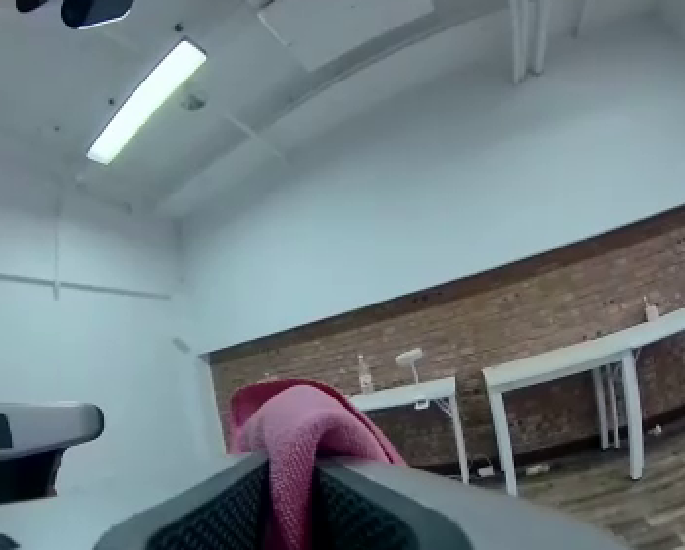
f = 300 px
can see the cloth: true
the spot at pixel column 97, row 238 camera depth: 2.31 m
